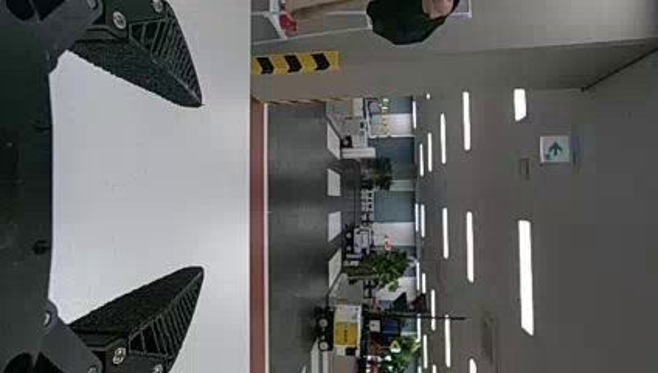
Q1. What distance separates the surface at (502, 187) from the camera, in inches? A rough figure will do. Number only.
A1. 184

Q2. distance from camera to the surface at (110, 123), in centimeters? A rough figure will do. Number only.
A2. 33

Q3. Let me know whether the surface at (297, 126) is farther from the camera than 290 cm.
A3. yes

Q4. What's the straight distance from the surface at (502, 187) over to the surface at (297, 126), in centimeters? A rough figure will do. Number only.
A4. 295

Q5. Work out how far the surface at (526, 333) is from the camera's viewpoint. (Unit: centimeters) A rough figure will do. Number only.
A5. 387

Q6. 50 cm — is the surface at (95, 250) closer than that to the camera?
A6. yes

